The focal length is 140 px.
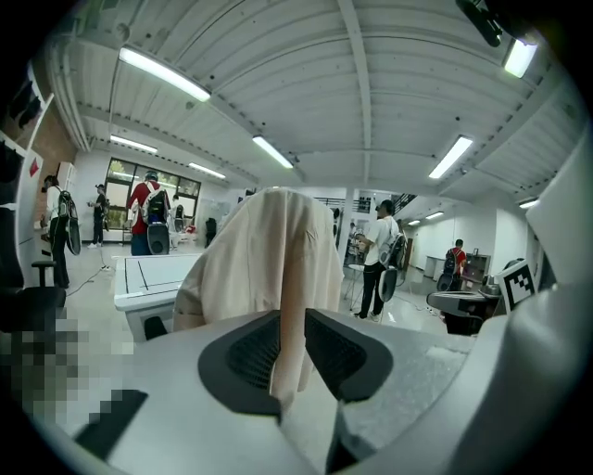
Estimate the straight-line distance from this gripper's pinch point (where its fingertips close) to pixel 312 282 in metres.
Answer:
0.16

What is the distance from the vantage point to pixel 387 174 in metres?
3.02

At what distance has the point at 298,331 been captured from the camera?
0.836 ft

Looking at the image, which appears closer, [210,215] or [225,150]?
[225,150]

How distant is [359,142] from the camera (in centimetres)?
215.6

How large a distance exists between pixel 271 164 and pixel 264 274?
414.1 centimetres

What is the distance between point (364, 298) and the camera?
176.3 centimetres

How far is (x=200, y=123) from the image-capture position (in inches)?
76.81

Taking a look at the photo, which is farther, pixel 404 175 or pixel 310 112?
pixel 404 175

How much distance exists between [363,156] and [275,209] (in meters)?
3.23

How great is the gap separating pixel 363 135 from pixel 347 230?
2.40 meters

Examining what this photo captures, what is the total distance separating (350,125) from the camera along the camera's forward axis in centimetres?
179.7

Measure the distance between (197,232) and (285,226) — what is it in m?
5.82

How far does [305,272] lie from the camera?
256mm

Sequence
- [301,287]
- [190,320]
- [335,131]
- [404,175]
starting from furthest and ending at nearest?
1. [404,175]
2. [335,131]
3. [301,287]
4. [190,320]

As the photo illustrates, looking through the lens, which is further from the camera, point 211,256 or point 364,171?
point 364,171

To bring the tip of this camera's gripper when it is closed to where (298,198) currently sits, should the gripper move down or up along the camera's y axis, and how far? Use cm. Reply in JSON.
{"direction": "up", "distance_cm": 12.9}

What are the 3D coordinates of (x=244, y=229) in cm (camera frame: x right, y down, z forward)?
(-7.9, -1.4, 20.7)

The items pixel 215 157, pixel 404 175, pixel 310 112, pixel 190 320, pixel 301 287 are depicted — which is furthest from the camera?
pixel 215 157

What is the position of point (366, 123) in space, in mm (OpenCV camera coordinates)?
(981, -1591, 1497)

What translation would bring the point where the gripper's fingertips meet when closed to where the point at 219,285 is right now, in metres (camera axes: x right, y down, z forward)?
(-0.110, 0.009, 0.059)

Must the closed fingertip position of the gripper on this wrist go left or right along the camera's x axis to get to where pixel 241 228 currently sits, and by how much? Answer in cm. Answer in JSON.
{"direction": "left", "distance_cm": 9.1}

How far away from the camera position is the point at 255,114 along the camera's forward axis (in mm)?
1804

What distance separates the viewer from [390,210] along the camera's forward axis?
1696mm

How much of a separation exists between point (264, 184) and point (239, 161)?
123.0 centimetres

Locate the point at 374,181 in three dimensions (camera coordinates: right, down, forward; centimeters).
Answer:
(219.4, -158.9, 343.0)

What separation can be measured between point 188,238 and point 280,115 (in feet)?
16.36
